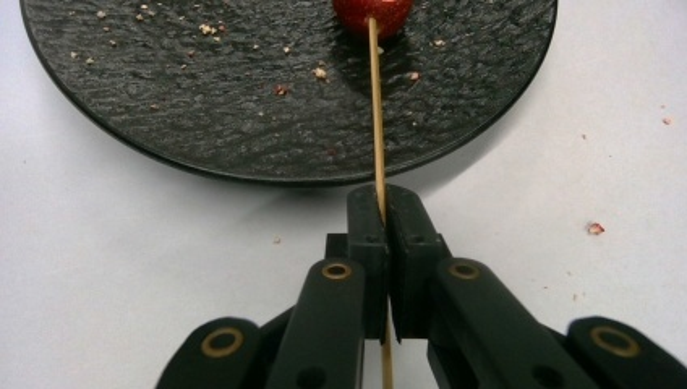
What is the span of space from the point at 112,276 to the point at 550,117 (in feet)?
0.59

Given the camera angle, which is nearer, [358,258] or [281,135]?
[358,258]

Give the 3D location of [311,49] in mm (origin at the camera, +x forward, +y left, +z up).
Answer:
(141, 13, 58)

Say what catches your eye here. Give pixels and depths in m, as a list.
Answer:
- skewer (376, 122): 0.122 m
- plate (203, 98): 0.124 m

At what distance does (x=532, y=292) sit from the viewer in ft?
0.40

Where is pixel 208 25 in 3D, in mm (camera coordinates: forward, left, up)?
(141, 55, 68)

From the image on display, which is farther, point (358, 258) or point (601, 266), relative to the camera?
point (601, 266)

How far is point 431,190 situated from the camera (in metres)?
0.13

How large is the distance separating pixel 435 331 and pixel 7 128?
16.7 cm

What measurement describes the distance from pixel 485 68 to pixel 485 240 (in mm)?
64

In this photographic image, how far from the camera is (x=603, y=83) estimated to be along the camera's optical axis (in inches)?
6.16

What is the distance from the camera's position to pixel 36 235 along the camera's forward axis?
120 millimetres

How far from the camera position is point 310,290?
6.5 centimetres

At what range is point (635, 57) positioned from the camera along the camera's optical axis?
0.533 ft

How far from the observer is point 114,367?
10.8cm

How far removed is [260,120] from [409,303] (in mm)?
80

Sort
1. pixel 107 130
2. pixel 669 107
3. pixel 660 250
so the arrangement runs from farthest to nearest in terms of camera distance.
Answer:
1. pixel 669 107
2. pixel 660 250
3. pixel 107 130

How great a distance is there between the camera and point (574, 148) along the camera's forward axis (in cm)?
14.4
